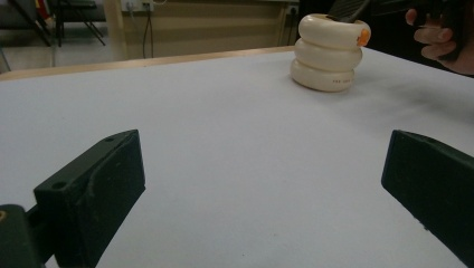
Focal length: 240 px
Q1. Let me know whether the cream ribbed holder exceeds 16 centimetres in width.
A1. No

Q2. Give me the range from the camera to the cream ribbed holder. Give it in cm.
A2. 34.4 centimetres

